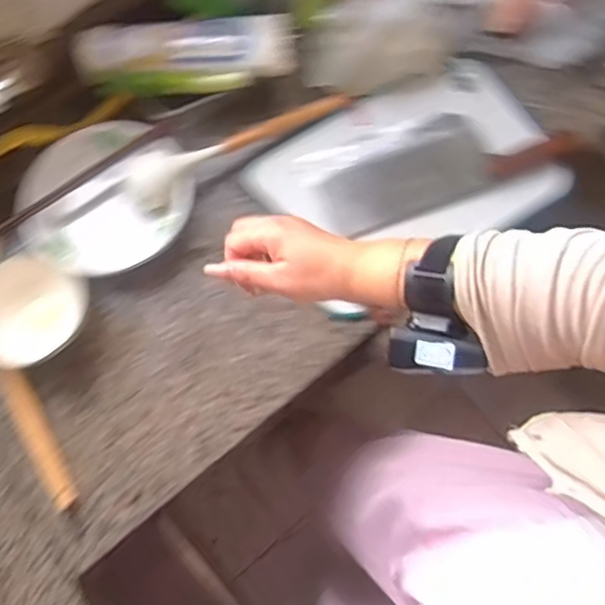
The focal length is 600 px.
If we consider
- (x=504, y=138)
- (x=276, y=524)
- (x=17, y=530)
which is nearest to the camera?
(x=17, y=530)

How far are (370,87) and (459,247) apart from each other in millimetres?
379

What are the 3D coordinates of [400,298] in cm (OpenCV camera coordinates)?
(7.1, -0.5, 45.5)

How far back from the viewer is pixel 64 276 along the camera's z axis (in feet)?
2.086

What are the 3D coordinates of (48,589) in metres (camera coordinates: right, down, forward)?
(-0.254, 0.282, 0.614)

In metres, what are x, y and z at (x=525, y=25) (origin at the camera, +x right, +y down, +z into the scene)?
(0.281, -0.351, 0.745)

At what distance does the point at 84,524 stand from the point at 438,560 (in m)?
0.345

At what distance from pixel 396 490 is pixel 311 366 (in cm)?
15.6

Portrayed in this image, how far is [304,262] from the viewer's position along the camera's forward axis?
47.9 centimetres

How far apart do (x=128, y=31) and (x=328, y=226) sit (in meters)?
0.333

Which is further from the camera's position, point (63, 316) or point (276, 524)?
point (276, 524)

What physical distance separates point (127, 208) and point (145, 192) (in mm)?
30

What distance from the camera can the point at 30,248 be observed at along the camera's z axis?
635mm

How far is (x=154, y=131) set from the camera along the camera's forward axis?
2.251 ft

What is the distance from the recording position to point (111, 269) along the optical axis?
64.5 cm

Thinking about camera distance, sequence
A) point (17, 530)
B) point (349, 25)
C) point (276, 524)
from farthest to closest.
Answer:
point (276, 524)
point (349, 25)
point (17, 530)

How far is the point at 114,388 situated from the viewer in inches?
26.07

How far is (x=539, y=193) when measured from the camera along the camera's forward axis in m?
0.726

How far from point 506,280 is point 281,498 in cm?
108.2

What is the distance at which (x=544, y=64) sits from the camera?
0.764 m

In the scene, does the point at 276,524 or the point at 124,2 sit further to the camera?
the point at 276,524

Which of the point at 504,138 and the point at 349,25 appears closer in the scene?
the point at 349,25

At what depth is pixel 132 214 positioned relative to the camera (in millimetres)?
677
